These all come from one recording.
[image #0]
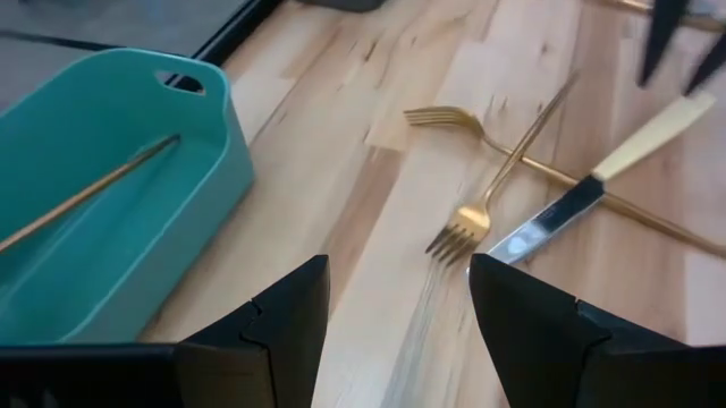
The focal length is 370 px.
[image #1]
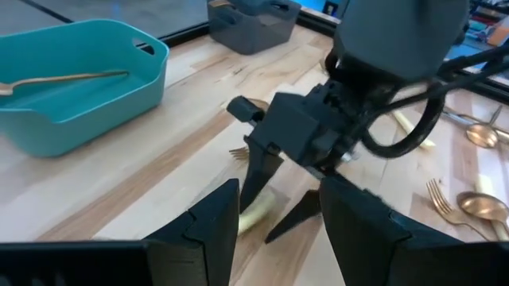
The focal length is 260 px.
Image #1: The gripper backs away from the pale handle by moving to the left.
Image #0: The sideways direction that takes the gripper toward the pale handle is right.
